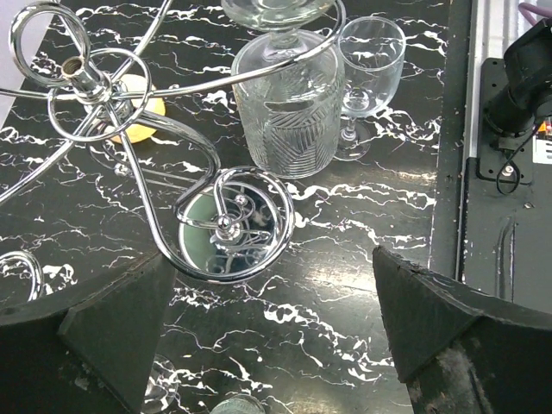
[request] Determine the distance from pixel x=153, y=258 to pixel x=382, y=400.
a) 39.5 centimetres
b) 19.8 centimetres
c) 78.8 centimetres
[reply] a
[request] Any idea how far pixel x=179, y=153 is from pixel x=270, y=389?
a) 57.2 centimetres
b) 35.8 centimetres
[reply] b
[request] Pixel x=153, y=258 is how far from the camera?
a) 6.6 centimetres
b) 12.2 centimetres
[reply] b
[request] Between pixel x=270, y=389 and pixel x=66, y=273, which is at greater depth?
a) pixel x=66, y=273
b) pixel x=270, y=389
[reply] a
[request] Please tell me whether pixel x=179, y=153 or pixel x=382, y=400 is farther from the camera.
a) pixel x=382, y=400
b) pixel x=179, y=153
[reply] b
